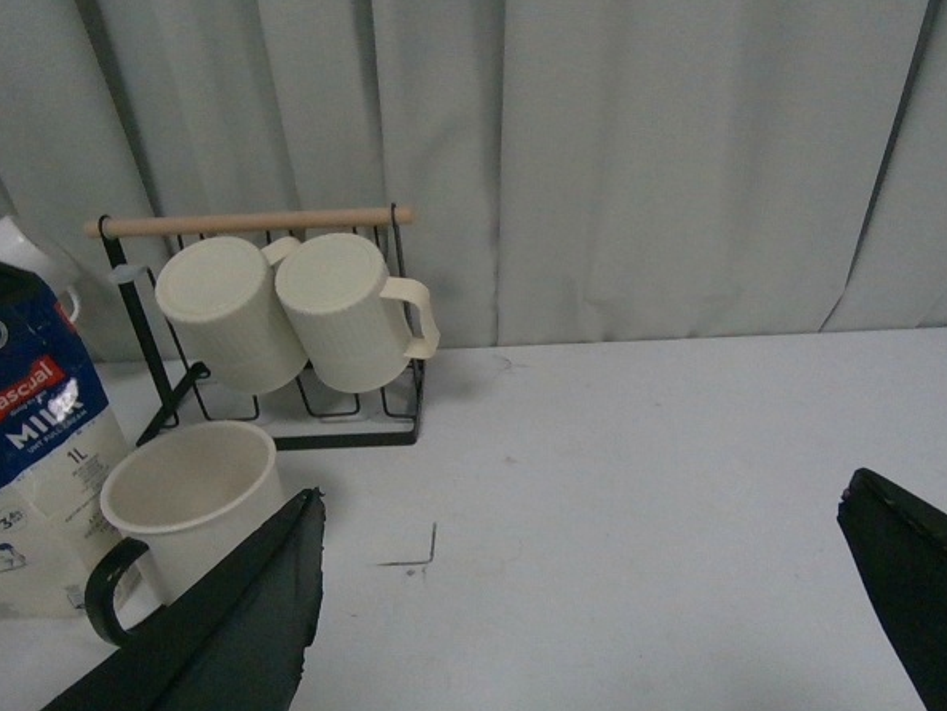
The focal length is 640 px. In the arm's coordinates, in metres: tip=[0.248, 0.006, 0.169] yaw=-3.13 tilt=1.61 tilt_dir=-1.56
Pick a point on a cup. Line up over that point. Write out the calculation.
Cup: at (339, 294)
Going straight down, the gripper lands: below the picture
Offset right in the picture ≈ -0.120 m
Offset up in the picture ≈ 0.311 m
Picture right, in the arm's axes = (cos(yaw), sin(yaw)) = (cos(-3.13), sin(-3.13)) = (-1.000, -0.012)
Picture up, in the arm's axes = (-sin(yaw), cos(yaw)) = (0.012, -1.000)
Move = offset right × picture right + offset up × picture up = -0.120 × (-1.000, -0.012) + 0.311 × (0.012, -1.000) = (0.124, -0.310) m
Target = tip + move = (0.248, 0.006) + (0.124, -0.310) = (0.372, -0.304) m
Length of the move = √(0.124² + (-0.310)²) = 0.334 m
Already lined up (within 0.02 m)? 0.334 ≥ 0.02, so no
